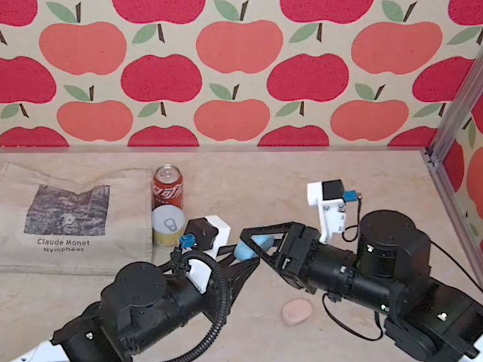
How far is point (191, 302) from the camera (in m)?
0.607
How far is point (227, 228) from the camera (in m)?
0.584
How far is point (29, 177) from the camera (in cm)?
112.8
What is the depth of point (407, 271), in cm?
50.4
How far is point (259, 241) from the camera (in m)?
0.655
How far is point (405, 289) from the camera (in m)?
0.518
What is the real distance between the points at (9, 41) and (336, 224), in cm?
80.2
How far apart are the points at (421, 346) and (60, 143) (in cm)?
100.0
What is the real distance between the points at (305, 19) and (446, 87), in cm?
39.3
